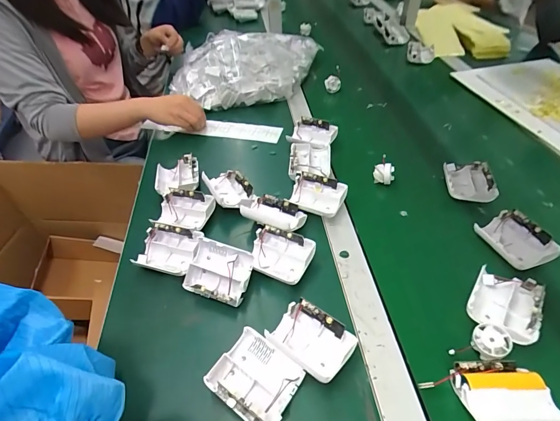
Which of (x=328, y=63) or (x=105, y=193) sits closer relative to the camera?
(x=105, y=193)

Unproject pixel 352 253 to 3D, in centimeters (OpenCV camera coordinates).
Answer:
(10.0, 5.9, 45.0)

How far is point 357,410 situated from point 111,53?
2.989 feet

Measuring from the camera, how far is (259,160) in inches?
24.51

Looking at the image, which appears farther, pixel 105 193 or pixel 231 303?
pixel 105 193

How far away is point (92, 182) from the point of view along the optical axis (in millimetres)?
825

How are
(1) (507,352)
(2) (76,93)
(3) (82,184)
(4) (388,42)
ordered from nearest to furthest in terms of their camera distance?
(1) (507,352) → (2) (76,93) → (3) (82,184) → (4) (388,42)

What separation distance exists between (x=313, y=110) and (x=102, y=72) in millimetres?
547

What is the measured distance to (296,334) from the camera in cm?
35.5

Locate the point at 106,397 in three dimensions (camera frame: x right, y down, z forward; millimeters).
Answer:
(-135, 145, 254)

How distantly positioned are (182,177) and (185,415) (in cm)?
35.4

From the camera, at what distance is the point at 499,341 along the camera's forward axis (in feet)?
1.126

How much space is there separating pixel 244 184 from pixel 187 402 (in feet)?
1.017

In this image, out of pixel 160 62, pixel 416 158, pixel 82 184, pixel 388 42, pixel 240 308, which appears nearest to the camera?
pixel 240 308

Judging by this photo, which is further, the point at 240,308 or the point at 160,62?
the point at 160,62

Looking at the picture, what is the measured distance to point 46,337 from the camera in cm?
28.3

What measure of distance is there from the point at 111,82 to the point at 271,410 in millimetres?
832

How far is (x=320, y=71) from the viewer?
0.956 m

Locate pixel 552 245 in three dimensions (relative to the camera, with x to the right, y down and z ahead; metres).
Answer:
(0.355, 0.046, 0.423)

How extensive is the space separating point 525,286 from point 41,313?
0.524 metres

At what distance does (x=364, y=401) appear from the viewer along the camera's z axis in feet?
1.062

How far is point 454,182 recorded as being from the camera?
540mm

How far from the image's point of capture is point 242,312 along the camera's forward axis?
1.344 ft
